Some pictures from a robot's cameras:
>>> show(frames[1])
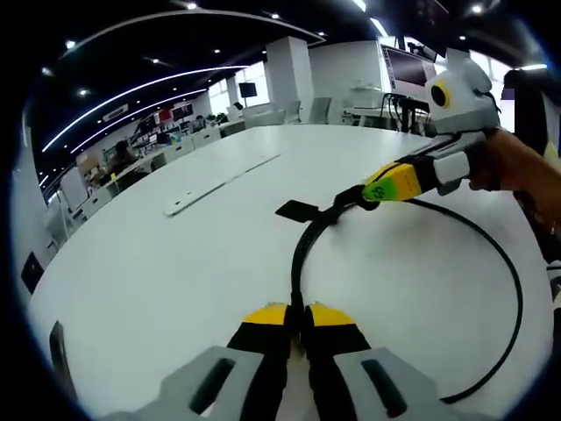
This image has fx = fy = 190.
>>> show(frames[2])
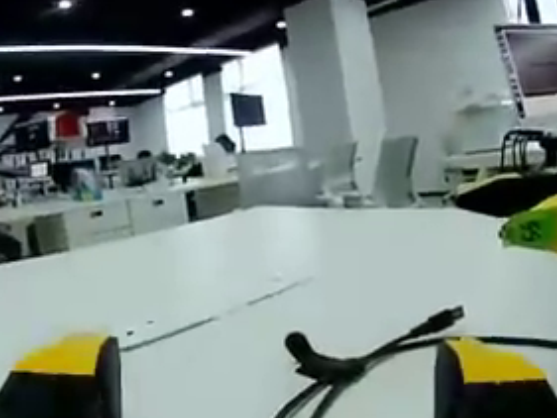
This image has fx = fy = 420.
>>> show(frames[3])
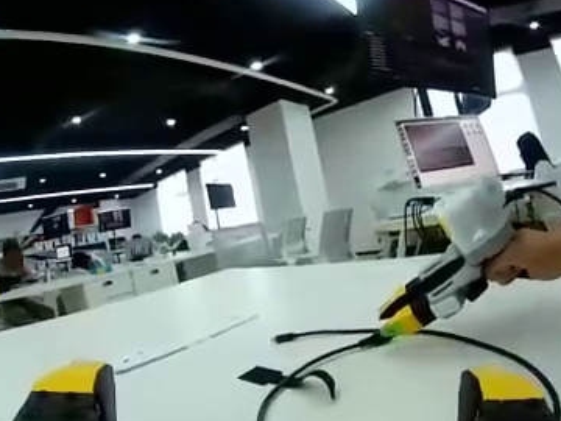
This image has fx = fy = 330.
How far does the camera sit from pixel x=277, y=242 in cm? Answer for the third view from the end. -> Estimated at 18.8 centimeters.
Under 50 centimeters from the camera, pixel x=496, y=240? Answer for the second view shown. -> No.
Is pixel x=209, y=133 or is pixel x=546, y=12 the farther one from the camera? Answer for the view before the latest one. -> Pixel x=209, y=133 is further.
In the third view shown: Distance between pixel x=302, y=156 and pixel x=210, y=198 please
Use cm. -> My estimate is 142.3 centimeters.
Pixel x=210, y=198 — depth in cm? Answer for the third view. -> Pixel x=210, y=198 sits about 403.6 centimeters away.
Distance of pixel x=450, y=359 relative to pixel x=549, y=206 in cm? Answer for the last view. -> That's roughly 225.3 centimeters.
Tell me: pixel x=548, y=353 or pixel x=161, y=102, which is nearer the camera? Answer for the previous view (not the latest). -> Pixel x=548, y=353, it seems.
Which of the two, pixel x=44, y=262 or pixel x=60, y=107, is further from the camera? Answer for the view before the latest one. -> Pixel x=60, y=107 sits farther back.
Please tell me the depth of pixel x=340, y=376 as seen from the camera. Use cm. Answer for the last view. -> It's 31.4 centimeters away.
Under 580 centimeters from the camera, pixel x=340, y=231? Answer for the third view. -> Yes.
